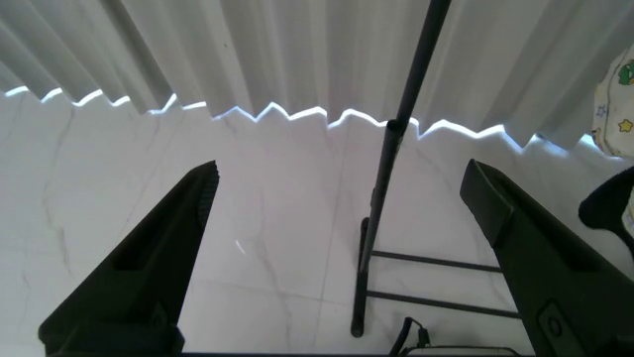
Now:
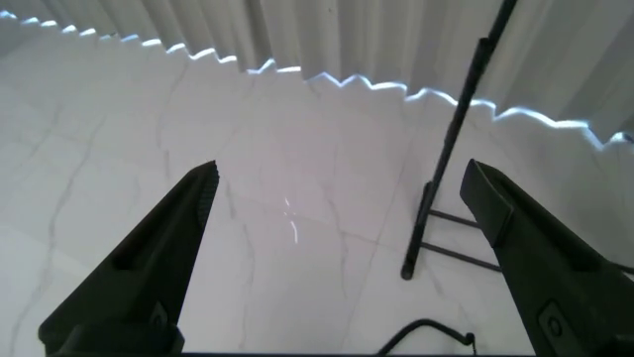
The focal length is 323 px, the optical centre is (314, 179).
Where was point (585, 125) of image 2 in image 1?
[504, 132]
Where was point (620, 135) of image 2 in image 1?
[535, 136]
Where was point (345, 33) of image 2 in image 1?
[249, 64]
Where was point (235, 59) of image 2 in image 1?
[129, 100]
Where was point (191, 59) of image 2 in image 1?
[76, 105]
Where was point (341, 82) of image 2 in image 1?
[255, 116]
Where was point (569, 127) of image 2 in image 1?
[489, 136]
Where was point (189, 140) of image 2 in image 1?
[86, 212]
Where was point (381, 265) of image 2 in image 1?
[329, 324]
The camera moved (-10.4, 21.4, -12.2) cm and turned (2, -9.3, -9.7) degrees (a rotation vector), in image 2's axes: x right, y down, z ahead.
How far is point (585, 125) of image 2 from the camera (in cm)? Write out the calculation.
Same point in image 1: (504, 132)
Lens distortion: small
Corrected for the turn = (504, 132) rotated by (-2, 9.3, 9.7) degrees = (587, 180)
Shift in y = 180 - 125 = 55 px
Pixels from centre = 180 - 179 = 1 px
Depth = (focal length * move down - pixels from centre * move ahead) / shift = (323 * 21.4 - 1 * (-12.2)) / 55 = (6912.2 - (-12.2)) / 55 = 6924.4 / 55 = 125.9 cm
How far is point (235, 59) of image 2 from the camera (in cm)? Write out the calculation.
Same point in image 1: (129, 100)
Lens distortion: small
Corrected for the turn = (129, 100) rotated by (-2, 9.3, 9.7) degrees = (208, 94)
Shift in y = 94 - 59 = 35 px
Pixels from centre = 94 - 179 = -85 px
Depth = (focal length * move down - pixels from centre * move ahead) / shift = (323 * 21.4 - (-85) * (-12.2)) / 35 = (6912.2 - 1037) / 35 = 5875.2 / 35 = 167.9 cm
